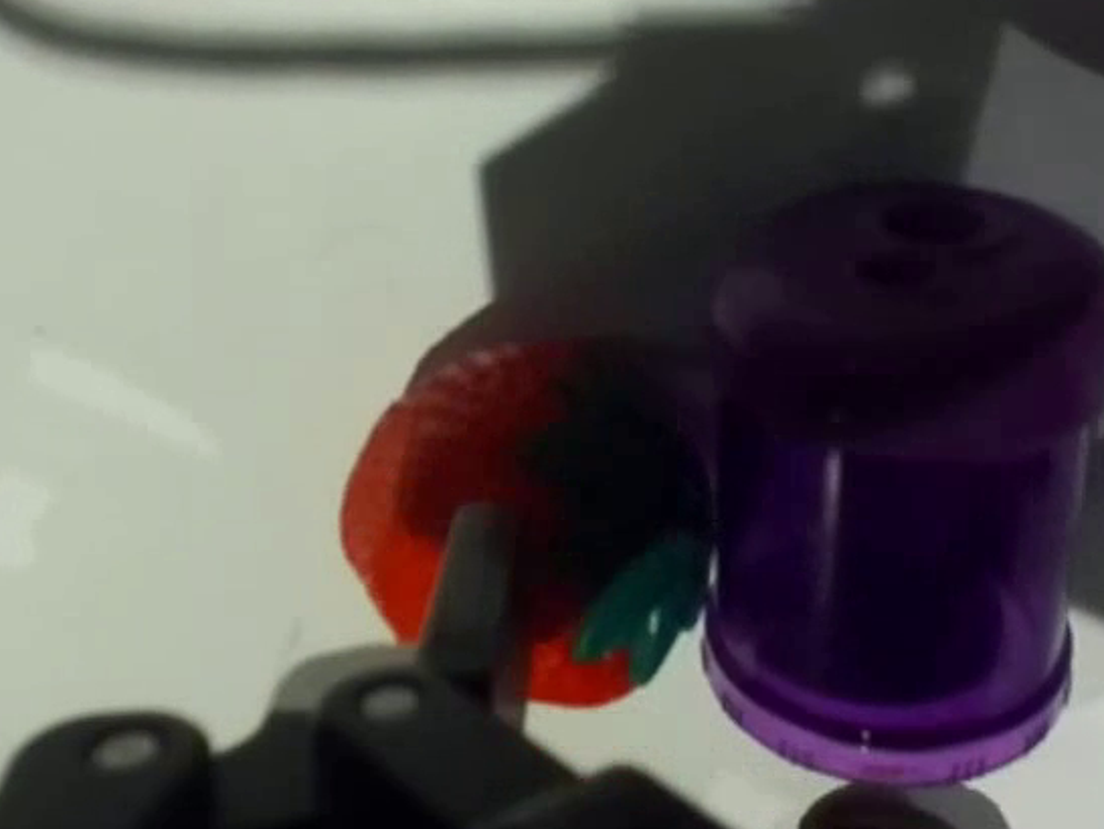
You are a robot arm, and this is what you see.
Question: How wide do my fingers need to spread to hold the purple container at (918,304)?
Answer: about 3.9 centimeters

